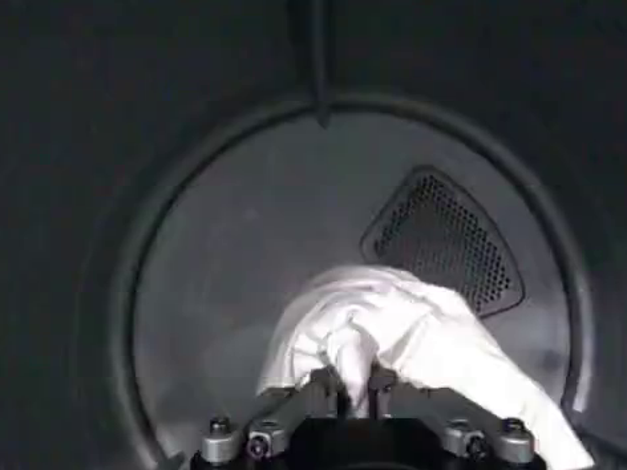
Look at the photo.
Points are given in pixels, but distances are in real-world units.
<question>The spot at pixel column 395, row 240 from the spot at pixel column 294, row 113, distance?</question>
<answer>Approx. 8.6 inches</answer>
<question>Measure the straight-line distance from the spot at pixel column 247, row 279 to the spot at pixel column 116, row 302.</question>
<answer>Approx. 6.4 inches</answer>
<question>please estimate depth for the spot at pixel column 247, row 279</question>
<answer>Approx. 23.2 inches</answer>
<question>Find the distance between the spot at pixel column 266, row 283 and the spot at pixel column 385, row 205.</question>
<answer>Approx. 7.6 inches</answer>
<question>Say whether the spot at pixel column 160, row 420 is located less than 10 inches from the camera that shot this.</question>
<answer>No</answer>
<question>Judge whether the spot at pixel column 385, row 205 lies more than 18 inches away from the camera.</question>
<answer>Yes</answer>
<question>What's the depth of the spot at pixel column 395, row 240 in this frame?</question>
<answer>Approx. 23.8 inches</answer>
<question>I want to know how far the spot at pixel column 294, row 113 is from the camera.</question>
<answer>Approx. 23.0 inches</answer>
